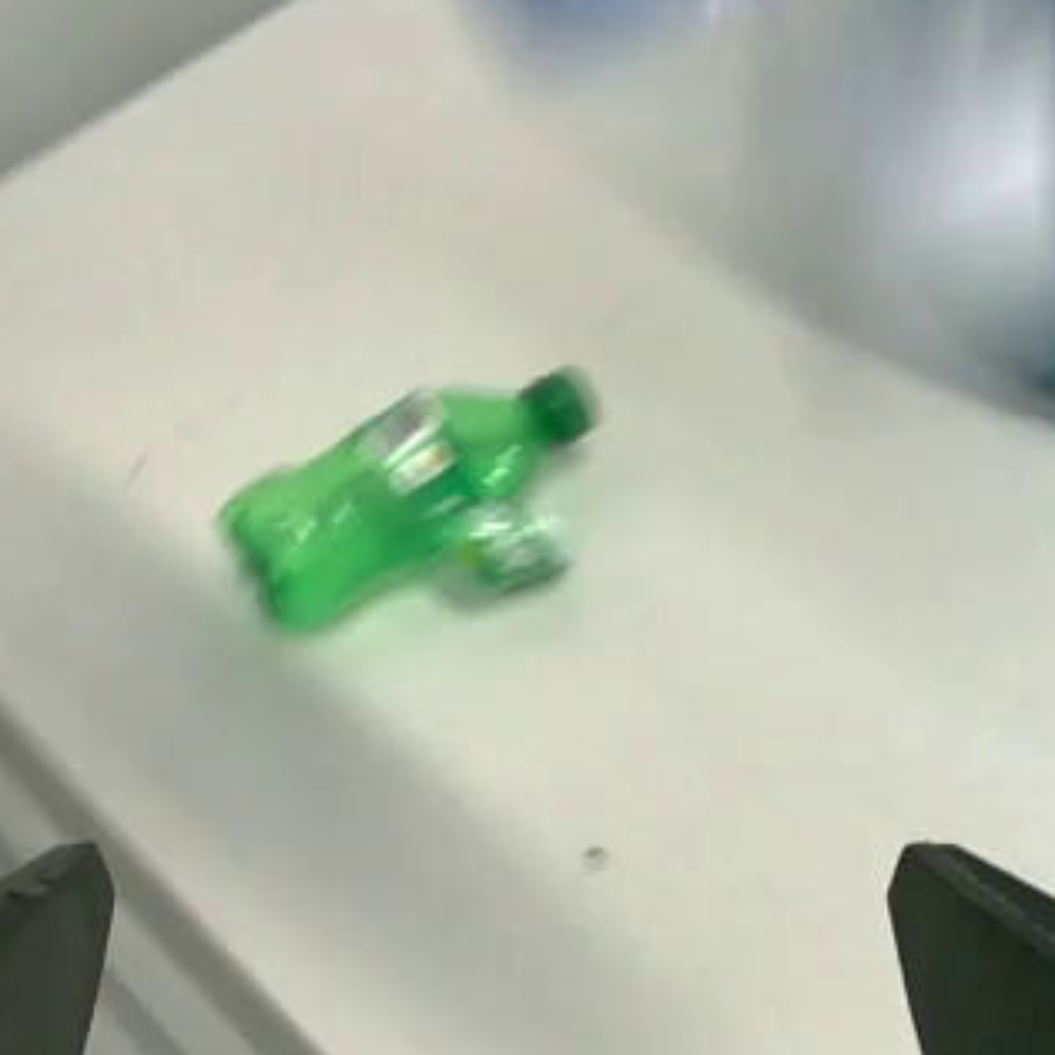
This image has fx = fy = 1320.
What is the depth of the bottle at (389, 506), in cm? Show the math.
Real size ≈ 12.3 cm
Opposite edges: (228, 538), (533, 478)
Size in pixels = √((533 − 228)² + (538 − 478)²) = 311 px
Distance from the camera = focal length × real size ÷ size in pixels = 1320 × 12.3 ÷ 311 = 52.2 cm
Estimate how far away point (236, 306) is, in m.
0.668
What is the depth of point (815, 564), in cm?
53.0
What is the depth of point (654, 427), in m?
0.584
